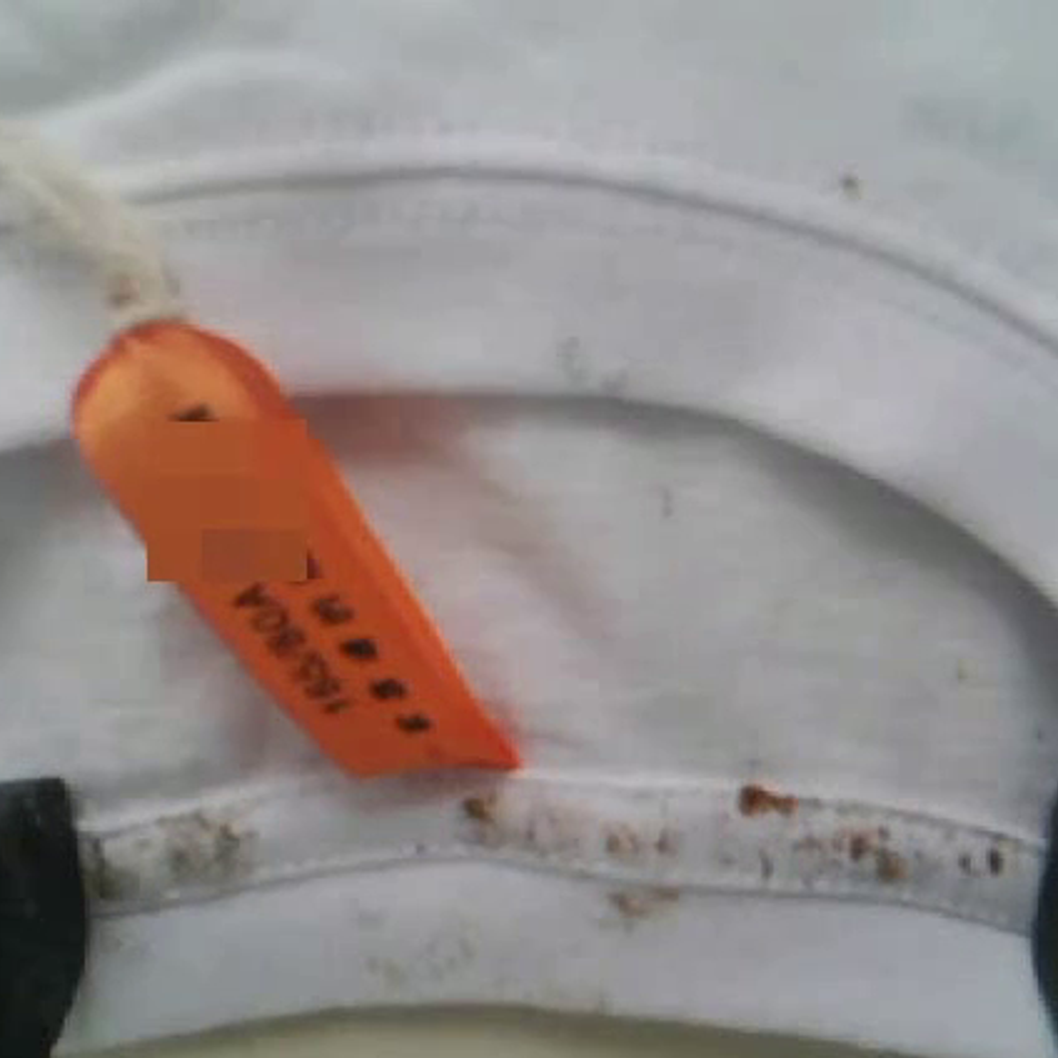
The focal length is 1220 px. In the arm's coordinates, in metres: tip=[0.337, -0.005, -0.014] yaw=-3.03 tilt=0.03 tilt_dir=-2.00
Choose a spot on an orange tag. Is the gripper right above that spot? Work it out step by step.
Orange tag: pixel (235, 497)
Spot straight below the gripper: (570, 842)
Error right in the image ≈ -0.028 m
Error up in the image ≈ 0.039 m
Image right, in the arm's axes = (cos(yaw), sin(yaw)) = (cos(-3.03), sin(-3.03)) = (-0.994, -0.111)
Image up, in the arm's axes = (-sin(yaw), cos(yaw)) = (0.111, -0.994)
Move = error right × image right + error up × image up = -0.028 × (-0.994, -0.111) + 0.039 × (0.111, -0.994) = (0.032, -0.036) m
Goal = tip + move = (0.337, -0.005) + (0.032, -0.036) = (0.369, -0.041) m
Length of the move = √(0.032² + (-0.036)²) = 0.048 m
Lined up (within 0.02 m)? 0.048 ≥ 0.02, so no
